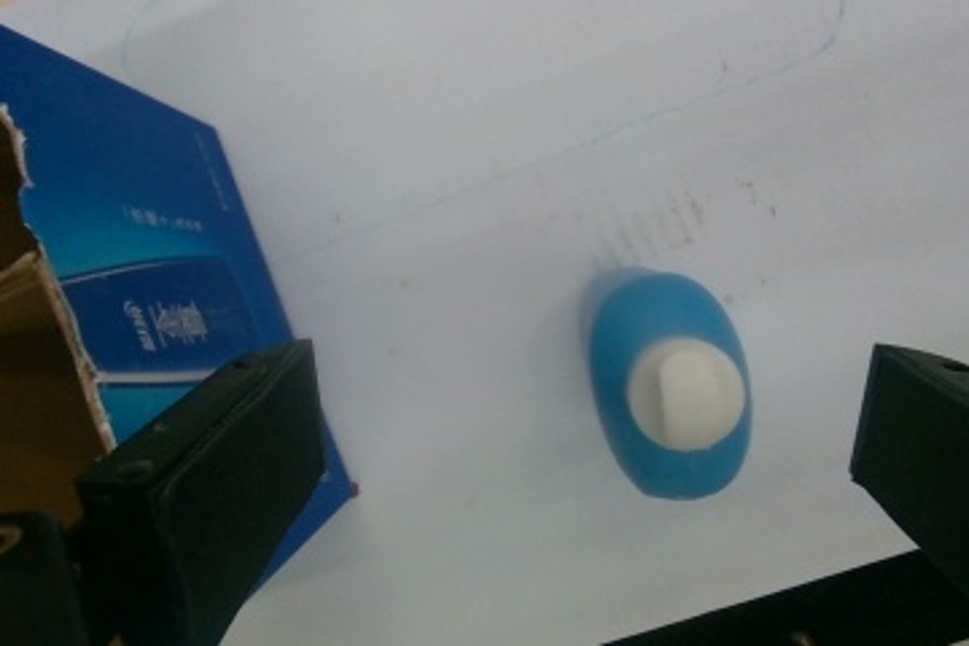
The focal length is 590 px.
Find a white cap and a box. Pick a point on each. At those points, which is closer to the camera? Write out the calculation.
White cap: pixel (687, 386), depth ≈ 16.8 cm
Box: pixel (117, 297), depth ≈ 22.1 cm
Depths: 16.8 < 22.1
Closer: white cap
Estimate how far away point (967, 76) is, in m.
0.349
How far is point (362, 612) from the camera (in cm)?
37.0
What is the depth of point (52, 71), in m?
0.230
